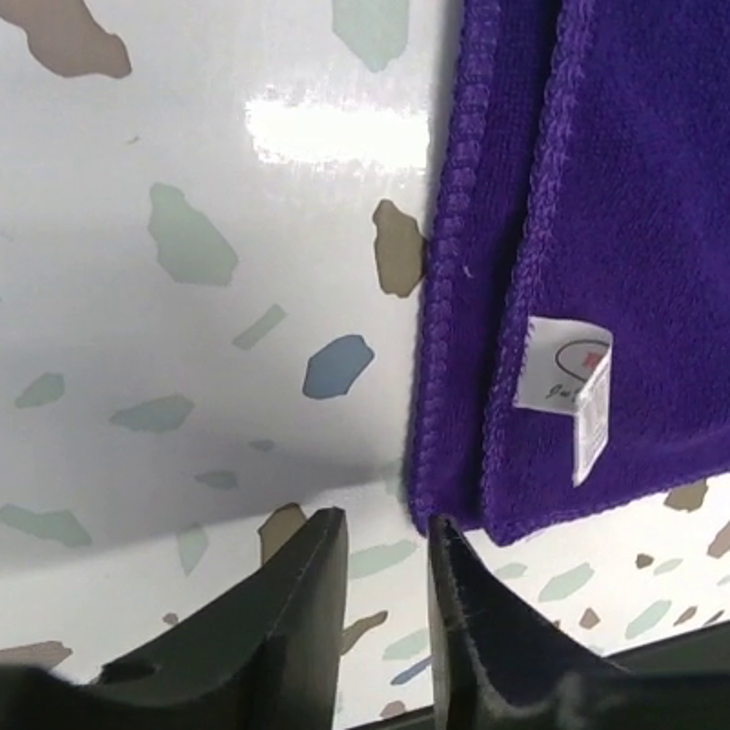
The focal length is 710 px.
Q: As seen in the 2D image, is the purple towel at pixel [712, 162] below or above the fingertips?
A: above
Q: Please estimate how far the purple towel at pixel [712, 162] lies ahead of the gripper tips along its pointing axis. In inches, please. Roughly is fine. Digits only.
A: 2
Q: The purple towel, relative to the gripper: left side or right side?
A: right
